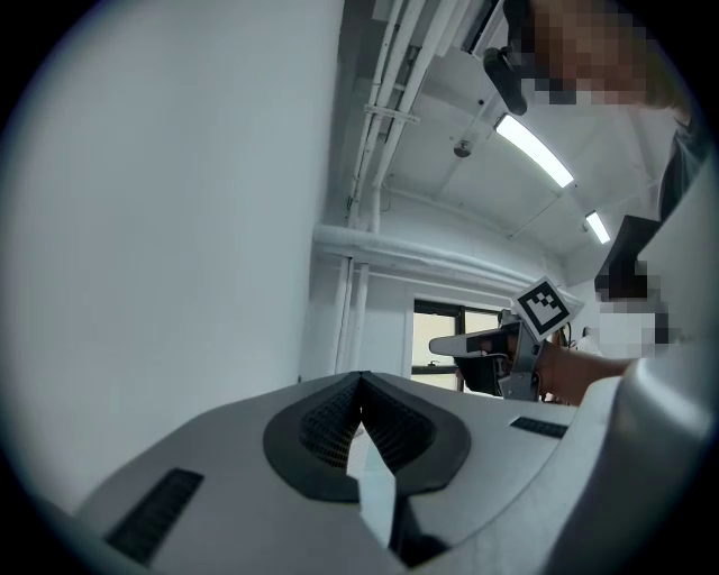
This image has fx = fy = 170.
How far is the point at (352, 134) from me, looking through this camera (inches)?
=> About 53.6 inches.
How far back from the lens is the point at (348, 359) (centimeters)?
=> About 136.3 centimeters.
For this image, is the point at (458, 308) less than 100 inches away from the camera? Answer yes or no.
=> Yes.
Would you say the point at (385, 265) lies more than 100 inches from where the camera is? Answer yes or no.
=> No.
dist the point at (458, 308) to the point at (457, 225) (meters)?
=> About 1.169 meters.
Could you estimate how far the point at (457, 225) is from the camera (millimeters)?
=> About 2126 millimeters.
